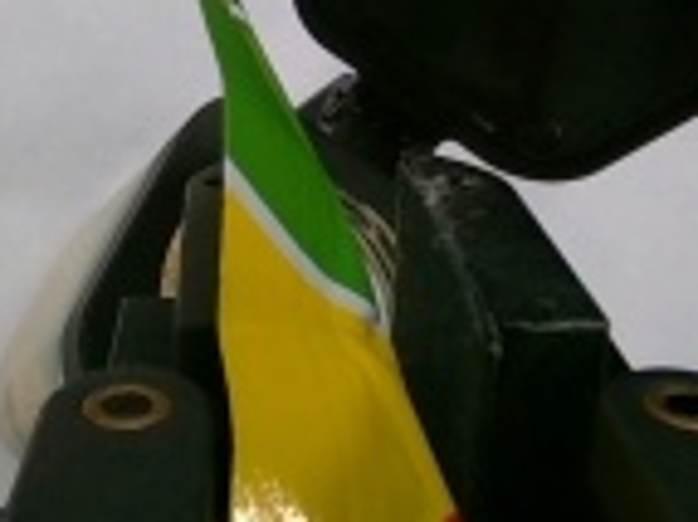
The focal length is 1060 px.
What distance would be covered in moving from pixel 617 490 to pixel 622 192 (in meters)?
0.30

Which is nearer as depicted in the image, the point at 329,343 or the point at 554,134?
the point at 329,343

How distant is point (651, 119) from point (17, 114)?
15.9 centimetres

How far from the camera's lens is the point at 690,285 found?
1.225ft

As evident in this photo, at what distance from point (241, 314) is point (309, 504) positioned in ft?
0.06

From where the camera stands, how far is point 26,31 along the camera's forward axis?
27.7 cm

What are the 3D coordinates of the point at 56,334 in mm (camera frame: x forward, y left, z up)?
(262, 74, -18)

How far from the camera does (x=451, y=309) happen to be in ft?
0.31

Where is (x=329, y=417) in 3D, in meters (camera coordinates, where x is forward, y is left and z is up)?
(0.085, 0.002, -0.012)

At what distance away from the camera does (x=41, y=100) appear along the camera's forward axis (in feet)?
0.90

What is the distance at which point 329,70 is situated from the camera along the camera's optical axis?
12.73 inches

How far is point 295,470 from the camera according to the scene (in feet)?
0.27

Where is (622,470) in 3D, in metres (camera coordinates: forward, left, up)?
(0.076, -0.019, -0.014)

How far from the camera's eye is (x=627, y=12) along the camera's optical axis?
186 millimetres

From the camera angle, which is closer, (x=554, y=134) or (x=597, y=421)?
(x=597, y=421)

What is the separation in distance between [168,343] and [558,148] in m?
0.14

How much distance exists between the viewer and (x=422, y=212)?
0.11 m

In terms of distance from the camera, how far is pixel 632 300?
1.179 ft

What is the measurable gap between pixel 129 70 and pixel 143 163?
2.7 centimetres

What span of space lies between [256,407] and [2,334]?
188mm
